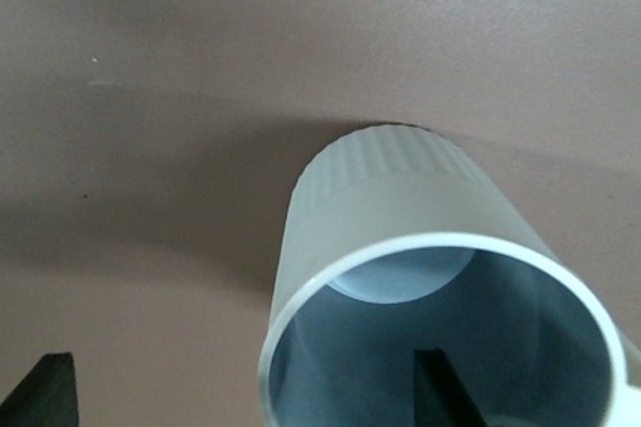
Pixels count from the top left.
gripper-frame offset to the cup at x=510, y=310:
84 millimetres right, 6 millimetres up, 20 millimetres forward
